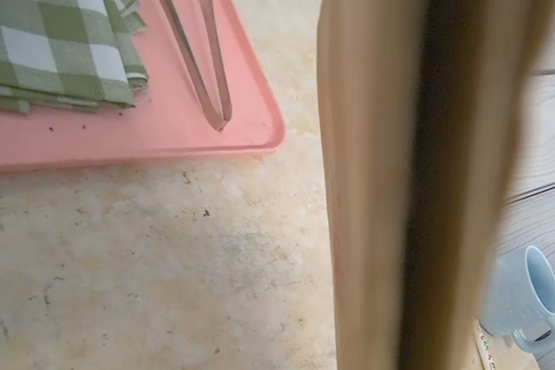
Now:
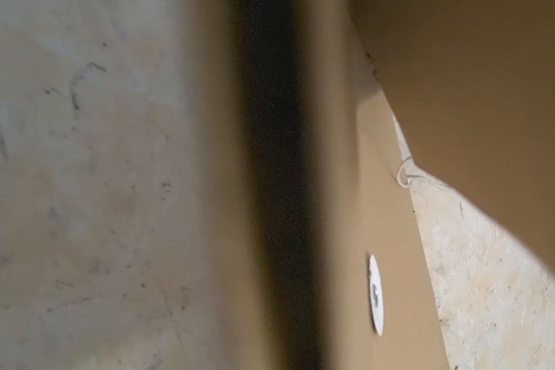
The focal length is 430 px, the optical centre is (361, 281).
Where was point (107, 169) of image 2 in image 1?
[66, 333]
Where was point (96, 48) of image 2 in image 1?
[57, 268]
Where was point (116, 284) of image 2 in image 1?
out of view
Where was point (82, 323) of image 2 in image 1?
out of view
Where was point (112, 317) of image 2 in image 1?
out of view
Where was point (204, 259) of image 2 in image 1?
out of view
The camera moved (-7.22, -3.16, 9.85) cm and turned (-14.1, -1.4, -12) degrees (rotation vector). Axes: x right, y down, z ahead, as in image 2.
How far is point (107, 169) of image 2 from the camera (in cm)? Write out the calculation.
Match in image 1: (66, 333)
Lens distortion: small, but non-square pixels can throw off triangulation
Depth by eye ~ 14.0 cm
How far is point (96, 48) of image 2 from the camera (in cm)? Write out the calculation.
Match in image 1: (57, 268)
Lens distortion: small, but non-square pixels can throw off triangulation
Depth by eye ~ 13.7 cm
